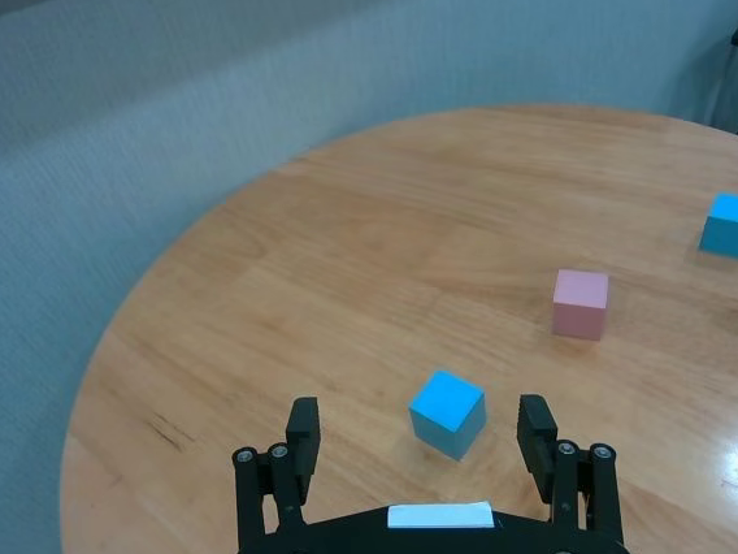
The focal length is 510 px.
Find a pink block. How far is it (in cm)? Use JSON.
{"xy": [581, 291], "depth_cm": 31.2}
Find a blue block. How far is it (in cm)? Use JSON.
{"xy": [448, 416], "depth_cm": 26.4}
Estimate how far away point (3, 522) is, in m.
0.540
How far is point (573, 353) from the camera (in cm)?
31.6
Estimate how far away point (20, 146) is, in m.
0.408
